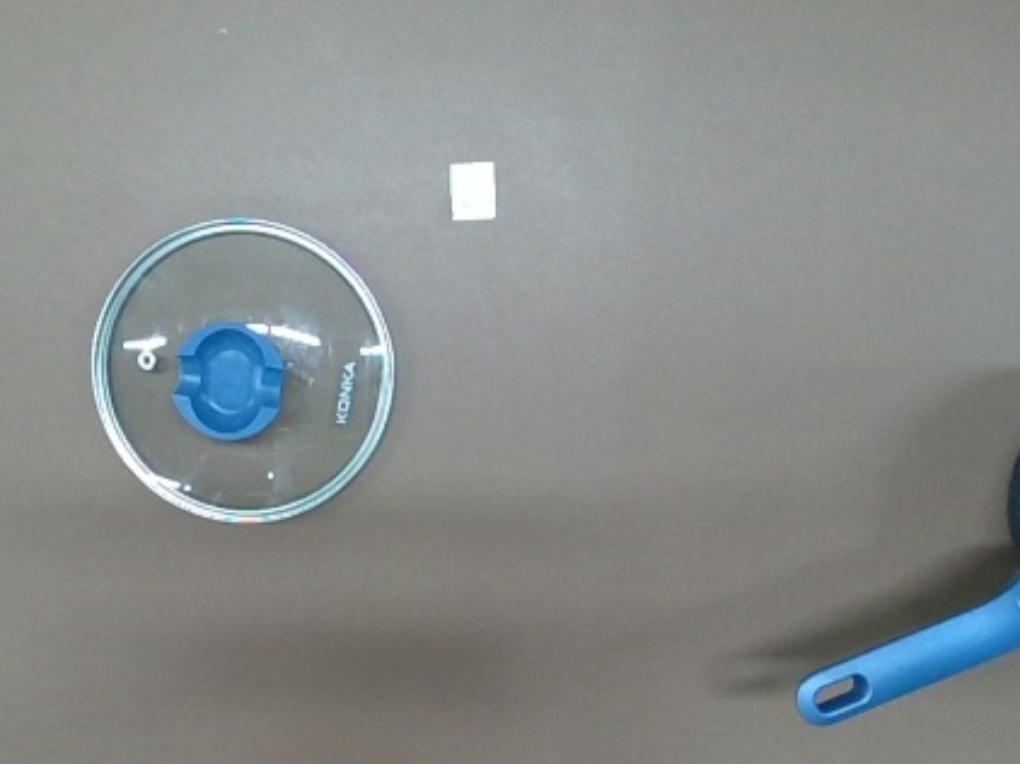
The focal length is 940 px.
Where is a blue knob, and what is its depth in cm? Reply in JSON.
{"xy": [230, 363], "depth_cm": 49.1}
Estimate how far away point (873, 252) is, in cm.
52.7
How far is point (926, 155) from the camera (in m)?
0.517
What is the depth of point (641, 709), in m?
0.576
